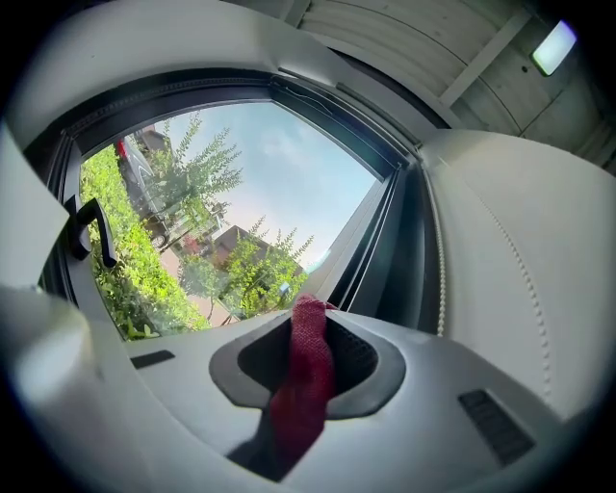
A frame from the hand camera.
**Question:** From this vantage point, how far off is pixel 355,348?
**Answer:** The picture puts pixel 355,348 at a depth of 6.5 centimetres.

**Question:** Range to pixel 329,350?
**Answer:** The distance between the lens and pixel 329,350 is 7.8 centimetres.

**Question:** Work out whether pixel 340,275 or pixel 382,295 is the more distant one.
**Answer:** Of pixel 340,275 and pixel 382,295, the more distant from the viewpoint is pixel 340,275.

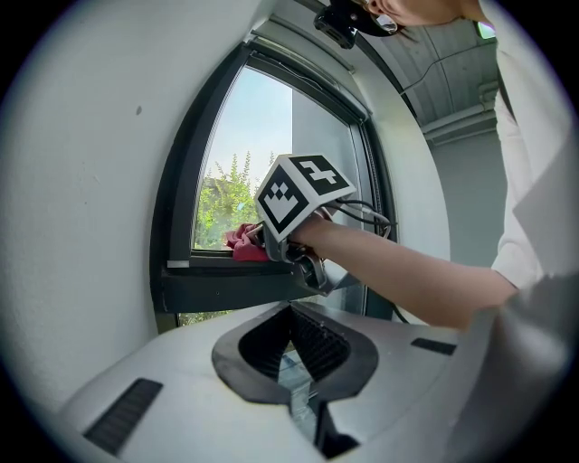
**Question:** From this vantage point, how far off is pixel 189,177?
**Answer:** The picture puts pixel 189,177 at a depth of 17.8 centimetres.

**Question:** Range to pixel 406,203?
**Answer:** The distance between the lens and pixel 406,203 is 48.2 centimetres.

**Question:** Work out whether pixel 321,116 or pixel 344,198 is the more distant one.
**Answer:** Of pixel 321,116 and pixel 344,198, the more distant from the viewpoint is pixel 321,116.

